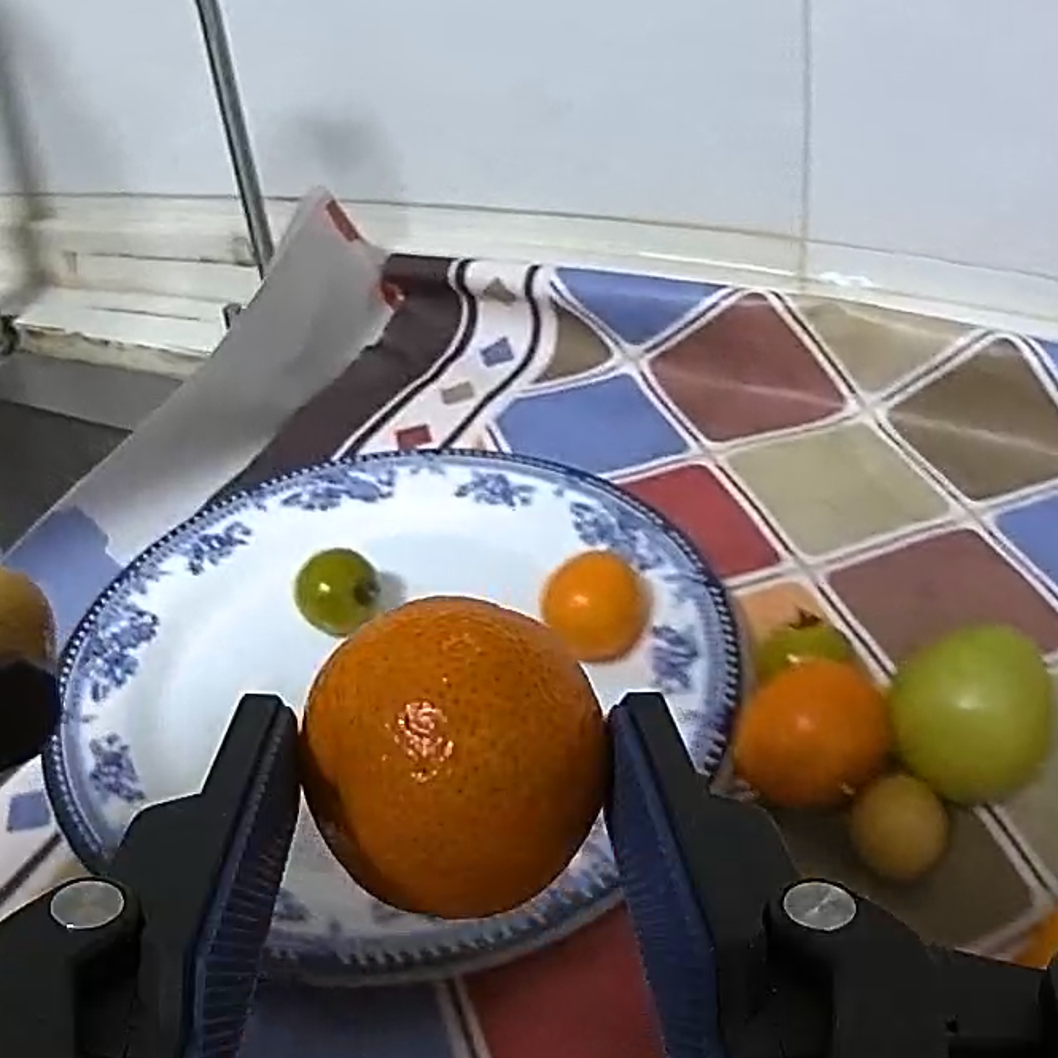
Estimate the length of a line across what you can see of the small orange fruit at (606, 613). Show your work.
True size ≈ 3.4 cm
Edge pixels: (560, 564), (635, 644)
Size in the image = √((635 − 560)² + (644 − 564)²) = 110 px
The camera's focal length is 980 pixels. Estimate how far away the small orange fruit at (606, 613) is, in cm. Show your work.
Depth = focal length × true size / size in the image = 980 × 3.4 / 110 = 30.3 cm
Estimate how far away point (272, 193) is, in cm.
53.5
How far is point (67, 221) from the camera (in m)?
0.627
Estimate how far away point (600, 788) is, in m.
0.114
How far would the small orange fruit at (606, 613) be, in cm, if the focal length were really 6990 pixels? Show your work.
Depth = focal length × true size / size in the image = 6990 × 3.4 / 110 = 216.1 cm
